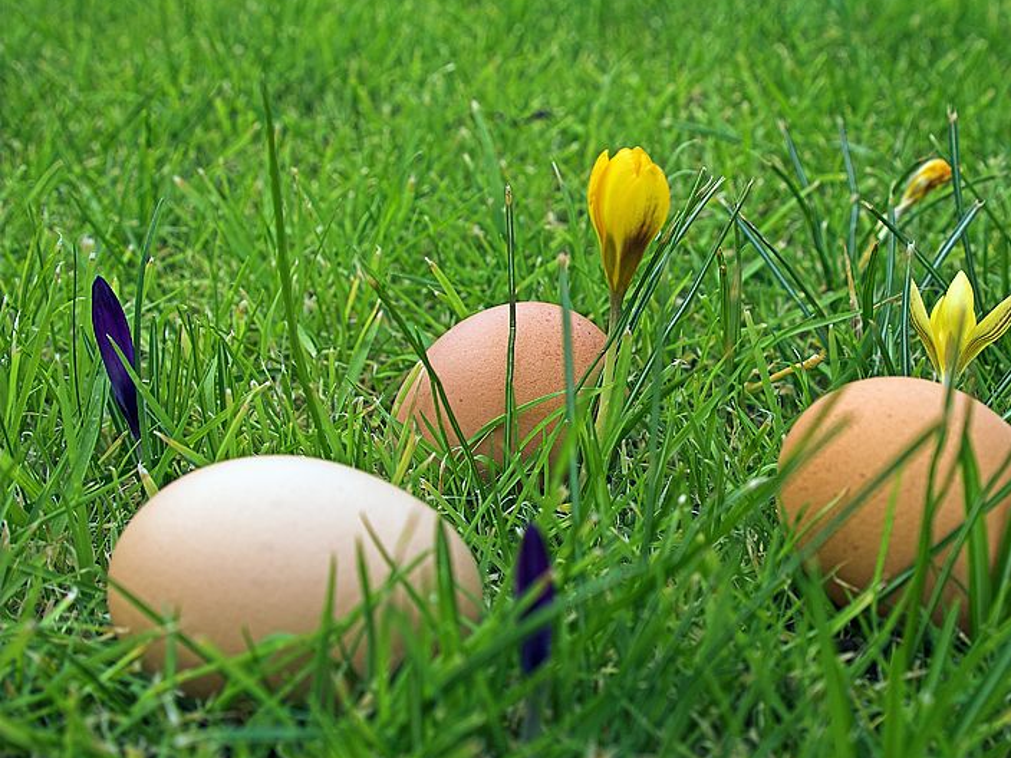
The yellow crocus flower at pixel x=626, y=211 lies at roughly 37.4 cm from the camera.
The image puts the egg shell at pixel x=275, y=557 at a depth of 32.3 cm.
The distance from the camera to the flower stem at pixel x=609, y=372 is 39.0 cm.
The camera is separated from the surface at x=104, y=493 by 39.0 cm.
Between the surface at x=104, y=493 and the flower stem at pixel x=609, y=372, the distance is 9.9 cm.
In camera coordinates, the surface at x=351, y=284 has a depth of 50.3 cm.
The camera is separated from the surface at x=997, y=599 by 34.3 cm.
